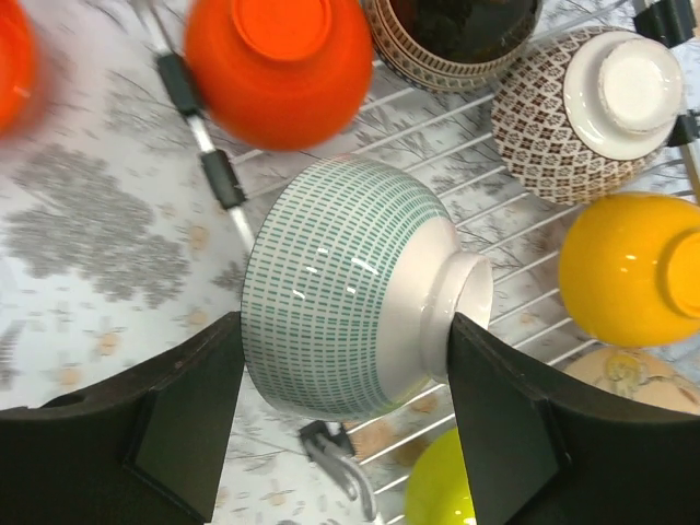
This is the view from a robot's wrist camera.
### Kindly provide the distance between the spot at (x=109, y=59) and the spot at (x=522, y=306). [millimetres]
350

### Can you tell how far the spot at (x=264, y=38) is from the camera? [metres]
0.205

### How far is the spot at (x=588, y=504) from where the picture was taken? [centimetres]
6.5

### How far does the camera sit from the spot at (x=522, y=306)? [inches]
13.5

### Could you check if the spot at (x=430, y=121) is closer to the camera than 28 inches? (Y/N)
Y

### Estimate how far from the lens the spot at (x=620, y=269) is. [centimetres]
26.1

